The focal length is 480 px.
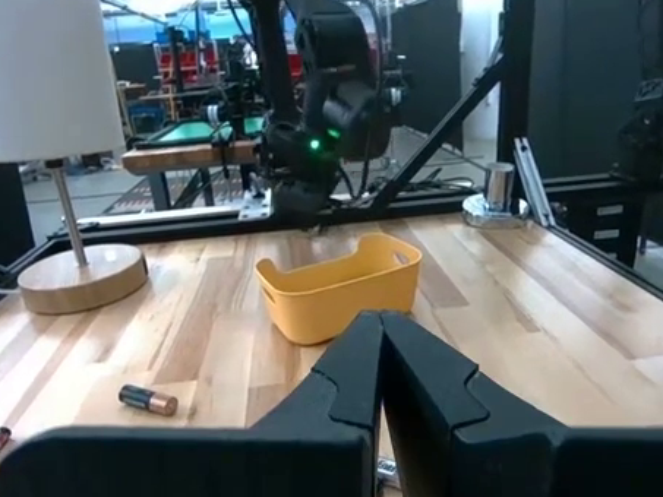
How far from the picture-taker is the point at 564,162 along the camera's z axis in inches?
83.93

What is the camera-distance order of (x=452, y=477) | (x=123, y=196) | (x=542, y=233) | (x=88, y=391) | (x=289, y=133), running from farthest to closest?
1. (x=123, y=196)
2. (x=542, y=233)
3. (x=289, y=133)
4. (x=88, y=391)
5. (x=452, y=477)

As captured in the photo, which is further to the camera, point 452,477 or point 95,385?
point 95,385

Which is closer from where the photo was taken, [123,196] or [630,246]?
[630,246]

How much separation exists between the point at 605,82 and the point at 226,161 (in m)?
1.510

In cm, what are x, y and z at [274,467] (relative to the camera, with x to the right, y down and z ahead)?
(-0.4, 1.6, 3.5)

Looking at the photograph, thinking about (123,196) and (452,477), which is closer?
(452,477)

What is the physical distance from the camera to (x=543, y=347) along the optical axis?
404mm

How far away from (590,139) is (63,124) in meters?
2.032

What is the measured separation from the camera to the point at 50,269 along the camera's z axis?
0.579m

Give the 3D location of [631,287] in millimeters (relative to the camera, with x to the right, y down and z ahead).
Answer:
(317, 41, 490)

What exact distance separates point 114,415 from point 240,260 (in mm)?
297

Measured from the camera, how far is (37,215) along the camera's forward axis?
11.188ft

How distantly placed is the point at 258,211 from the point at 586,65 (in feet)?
5.903

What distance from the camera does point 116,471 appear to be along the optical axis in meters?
0.035

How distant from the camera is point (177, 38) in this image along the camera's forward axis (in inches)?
102.27

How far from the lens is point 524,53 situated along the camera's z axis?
664mm

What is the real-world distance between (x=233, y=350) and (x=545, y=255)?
0.393 metres

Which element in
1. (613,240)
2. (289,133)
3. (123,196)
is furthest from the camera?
(123,196)

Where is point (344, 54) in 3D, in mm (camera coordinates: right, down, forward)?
(15, -212, 518)

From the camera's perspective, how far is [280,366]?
414 millimetres

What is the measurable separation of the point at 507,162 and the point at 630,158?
0.201 meters

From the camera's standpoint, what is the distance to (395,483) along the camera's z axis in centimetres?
28.6
